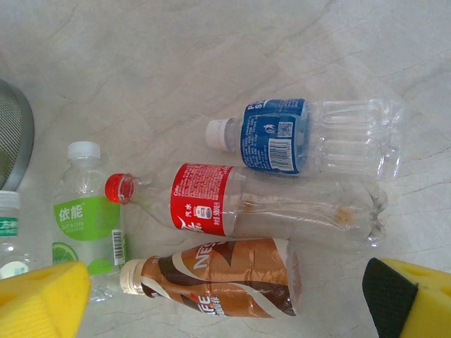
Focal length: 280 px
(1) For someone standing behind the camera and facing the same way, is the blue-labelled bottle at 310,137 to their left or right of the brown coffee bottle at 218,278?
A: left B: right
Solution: B: right
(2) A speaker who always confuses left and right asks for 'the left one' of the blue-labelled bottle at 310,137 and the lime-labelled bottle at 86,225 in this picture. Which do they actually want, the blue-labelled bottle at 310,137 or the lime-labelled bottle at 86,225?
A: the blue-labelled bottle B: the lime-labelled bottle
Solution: A: the blue-labelled bottle
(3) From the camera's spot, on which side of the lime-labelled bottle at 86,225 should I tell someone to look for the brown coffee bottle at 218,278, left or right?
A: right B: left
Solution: A: right
